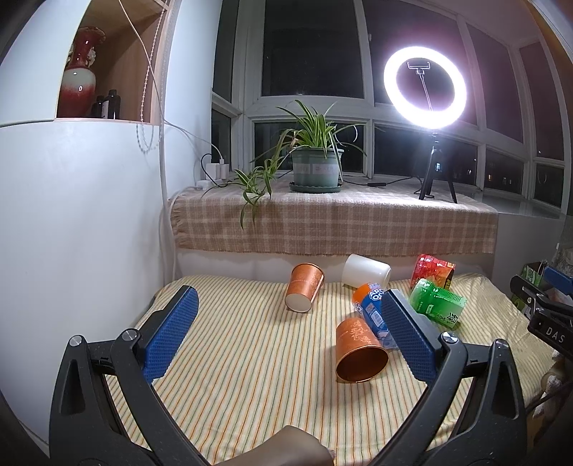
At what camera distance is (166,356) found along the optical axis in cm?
6.7

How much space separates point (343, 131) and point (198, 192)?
90.9 cm

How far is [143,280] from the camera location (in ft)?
1.42

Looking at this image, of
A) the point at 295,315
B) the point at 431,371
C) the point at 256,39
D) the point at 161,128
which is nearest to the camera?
the point at 431,371

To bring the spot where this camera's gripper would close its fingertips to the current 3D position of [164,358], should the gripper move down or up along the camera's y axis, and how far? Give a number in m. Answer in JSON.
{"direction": "down", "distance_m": 0.017}

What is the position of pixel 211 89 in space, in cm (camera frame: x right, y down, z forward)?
(-28.7, -51.8, 68.3)

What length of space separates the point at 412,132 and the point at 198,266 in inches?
51.09

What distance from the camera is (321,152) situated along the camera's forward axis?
534 mm

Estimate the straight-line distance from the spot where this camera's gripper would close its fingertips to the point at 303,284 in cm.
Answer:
28.7

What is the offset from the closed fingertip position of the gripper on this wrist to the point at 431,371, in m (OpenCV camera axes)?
(0.052, 0.017, -0.077)

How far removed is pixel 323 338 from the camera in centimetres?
33.3

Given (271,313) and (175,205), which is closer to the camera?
(271,313)

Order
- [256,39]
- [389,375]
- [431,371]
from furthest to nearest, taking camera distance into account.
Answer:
[256,39] → [389,375] → [431,371]

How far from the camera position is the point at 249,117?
111.9 cm

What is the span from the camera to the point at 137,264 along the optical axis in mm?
413

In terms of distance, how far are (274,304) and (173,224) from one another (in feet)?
1.08

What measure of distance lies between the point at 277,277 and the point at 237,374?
0.30m

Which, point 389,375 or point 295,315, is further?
point 295,315

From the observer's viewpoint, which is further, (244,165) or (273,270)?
(244,165)

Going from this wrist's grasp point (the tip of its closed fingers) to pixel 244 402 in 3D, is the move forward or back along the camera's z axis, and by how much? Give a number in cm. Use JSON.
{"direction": "forward", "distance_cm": 8.4}

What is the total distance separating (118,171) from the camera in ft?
1.12

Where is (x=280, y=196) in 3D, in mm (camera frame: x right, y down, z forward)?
(-14, -69, 505)

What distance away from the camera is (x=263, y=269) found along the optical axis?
0.54 meters

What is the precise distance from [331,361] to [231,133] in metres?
1.15

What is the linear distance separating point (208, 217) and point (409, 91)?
2.133 ft

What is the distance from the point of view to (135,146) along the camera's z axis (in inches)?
14.97

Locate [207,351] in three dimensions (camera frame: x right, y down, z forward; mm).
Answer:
(-126, 198, 296)
